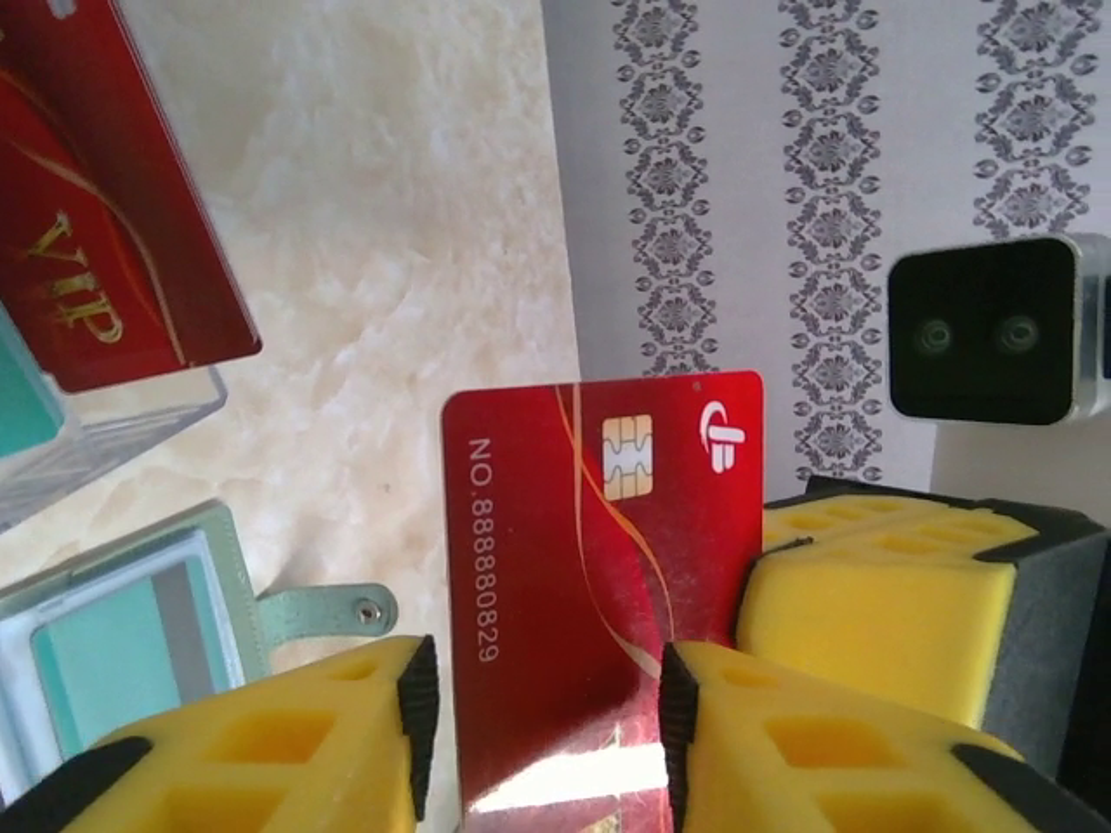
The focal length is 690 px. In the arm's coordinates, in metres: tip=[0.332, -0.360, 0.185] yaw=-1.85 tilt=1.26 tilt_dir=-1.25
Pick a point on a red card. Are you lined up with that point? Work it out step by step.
Red card: pixel (603, 498)
Going straight down, the gripper lands at: (549, 671)
Offset right in the picture ≈ -0.006 m (measured parallel to the ground, though from here the point appears right of the landing spot)
Offset up in the picture ≈ 0.023 m
Picture right, in the arm's axes = (cos(yaw), sin(yaw)) = (cos(-1.85), sin(-1.85)) = (-0.276, -0.961)
Picture up, in the arm's axes = (-sin(yaw), cos(yaw)) = (0.961, -0.276)
Move = offset right * picture right + offset up * picture up = -0.006 * (-0.276, -0.961) + 0.023 * (0.961, -0.276) = (0.024, -0.001) m
New position = tip + move = (0.332, -0.360) + (0.024, -0.001) = (0.356, -0.361) m
Length of the move = sqrt(0.024^2 + (-0.001)^2) = 0.024 m
Lined up (within 0.02 m)? 0.024 >= 0.02, so no
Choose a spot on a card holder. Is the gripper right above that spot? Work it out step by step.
Card holder: pixel (144, 625)
Going straight down, the gripper lands at: (549, 671)
Offset right in the picture ≈ 0.065 m (measured parallel to the ground, though from here the point appears left of the landing spot)
Offset up in the picture ≈ -0.017 m (measured parallel to the ground, though from here the point appears above the landing spot)
Picture right, in the arm's axes = (cos(yaw), sin(yaw)) = (cos(-1.85), sin(-1.85)) = (-0.276, -0.961)
Picture up, in the arm's axes = (-sin(yaw), cos(yaw)) = (0.961, -0.276)
Move = offset right * picture right + offset up * picture up = 0.065 * (-0.276, -0.961) + (-0.017) * (0.961, -0.276) = (-0.034, -0.058) m
New position = tip + move = (0.332, -0.360) + (-0.034, -0.058) = (0.298, -0.418) m
Length of the move = sqrt((-0.034)^2 + (-0.058)^2) = 0.067 m
Lined up (within 0.02 m)? 0.067 >= 0.02, so no
